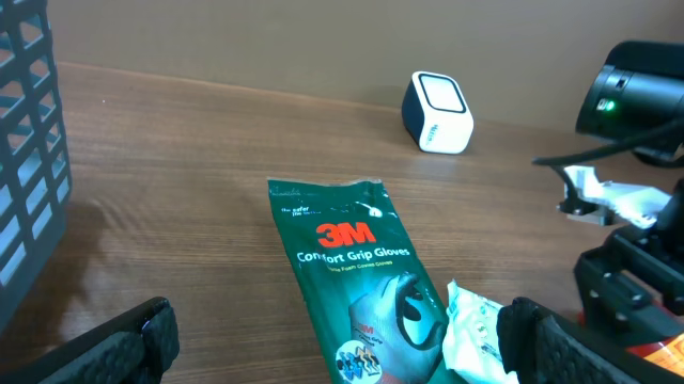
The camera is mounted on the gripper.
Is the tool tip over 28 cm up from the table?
no
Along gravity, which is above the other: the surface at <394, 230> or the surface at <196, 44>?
surface at <196, 44>
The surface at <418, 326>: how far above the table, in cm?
1.7
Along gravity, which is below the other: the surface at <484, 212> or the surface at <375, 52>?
surface at <484, 212>
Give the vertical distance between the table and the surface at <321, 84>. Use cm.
2.3
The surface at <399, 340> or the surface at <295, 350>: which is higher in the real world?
surface at <399, 340>
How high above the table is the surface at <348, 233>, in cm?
1.8
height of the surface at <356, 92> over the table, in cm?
1.8
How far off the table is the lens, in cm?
25.2
